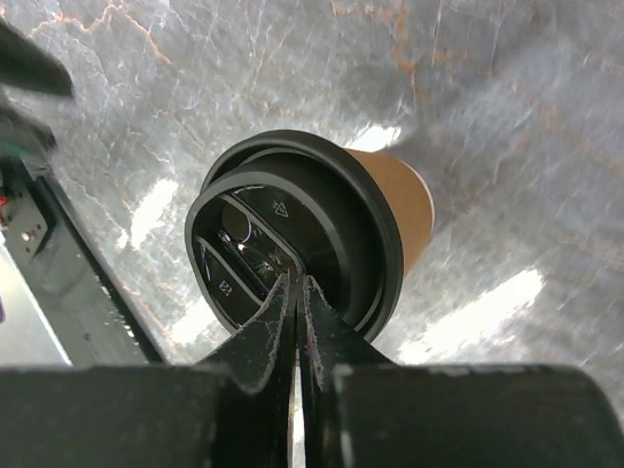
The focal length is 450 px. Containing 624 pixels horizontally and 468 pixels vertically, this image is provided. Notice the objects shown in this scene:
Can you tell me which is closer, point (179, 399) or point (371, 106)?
point (179, 399)

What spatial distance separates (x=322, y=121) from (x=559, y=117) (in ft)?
0.386

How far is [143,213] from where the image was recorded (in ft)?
1.159

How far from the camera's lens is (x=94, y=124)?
364 mm

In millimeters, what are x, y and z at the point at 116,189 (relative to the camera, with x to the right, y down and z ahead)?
(-162, -37, 366)

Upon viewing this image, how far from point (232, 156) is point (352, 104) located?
10.1 cm

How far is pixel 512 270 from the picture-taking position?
216mm

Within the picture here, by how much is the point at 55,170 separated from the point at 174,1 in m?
0.213

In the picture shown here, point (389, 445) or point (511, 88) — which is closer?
point (389, 445)

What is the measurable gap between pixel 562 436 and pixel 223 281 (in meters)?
0.149

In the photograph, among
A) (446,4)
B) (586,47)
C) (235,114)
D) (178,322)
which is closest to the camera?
(586,47)

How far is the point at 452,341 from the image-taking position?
240 millimetres

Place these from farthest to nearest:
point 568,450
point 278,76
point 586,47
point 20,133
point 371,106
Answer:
point 278,76, point 371,106, point 586,47, point 20,133, point 568,450

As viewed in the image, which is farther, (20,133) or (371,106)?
(371,106)

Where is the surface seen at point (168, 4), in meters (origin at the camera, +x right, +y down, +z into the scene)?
(-0.097, -0.155, 0.295)

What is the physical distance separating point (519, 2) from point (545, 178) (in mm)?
77

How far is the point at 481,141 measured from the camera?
0.211 metres

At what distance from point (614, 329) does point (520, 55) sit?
127 mm

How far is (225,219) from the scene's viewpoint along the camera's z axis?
16.5 cm

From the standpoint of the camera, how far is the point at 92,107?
36.1 centimetres

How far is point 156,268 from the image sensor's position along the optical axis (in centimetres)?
36.0

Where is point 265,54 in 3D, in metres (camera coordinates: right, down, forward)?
(-0.028, -0.107, 0.263)

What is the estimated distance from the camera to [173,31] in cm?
29.7
